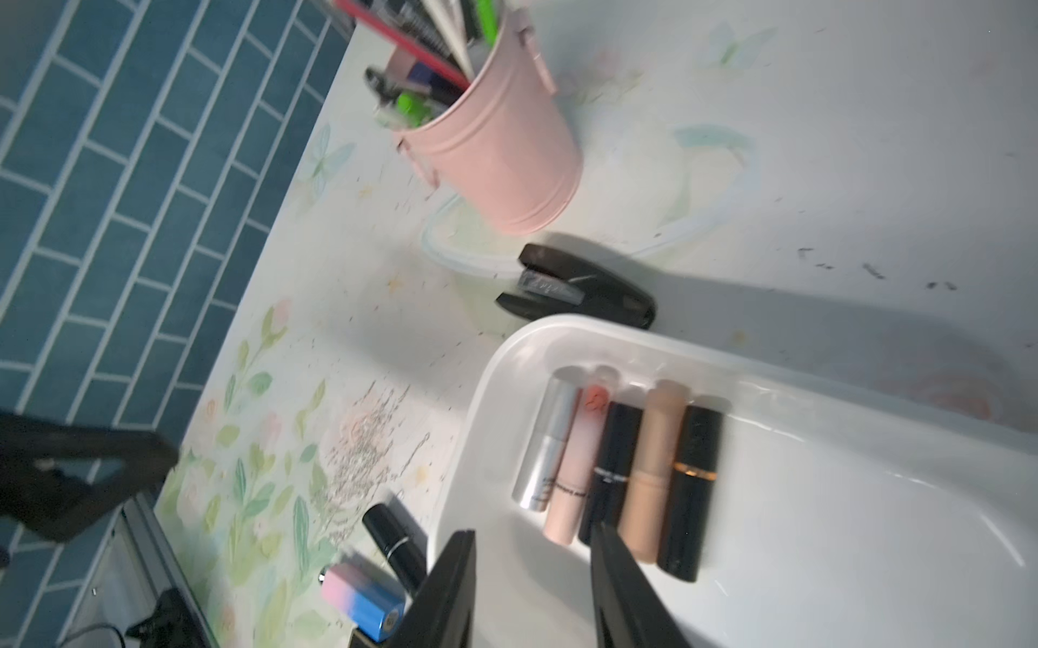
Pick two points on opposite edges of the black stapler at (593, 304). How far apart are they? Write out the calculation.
Physical size ≈ 9.3 cm
Edge pixels: (521, 275), (648, 326)
Size in pixels = √((648 − 521)² + (326 − 275)²) = 137 px
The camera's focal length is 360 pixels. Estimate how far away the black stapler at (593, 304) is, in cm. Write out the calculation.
Distance from the camera = focal length × physical size / size in pixels = 360 × 9.3 / 137 = 24.4 cm
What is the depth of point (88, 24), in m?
0.393
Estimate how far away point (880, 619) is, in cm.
15.6
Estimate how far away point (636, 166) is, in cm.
26.6
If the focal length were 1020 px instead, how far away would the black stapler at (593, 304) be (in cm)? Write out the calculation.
Distance from the camera = focal length × physical size / size in pixels = 1020 × 9.3 / 137 = 69.2 cm
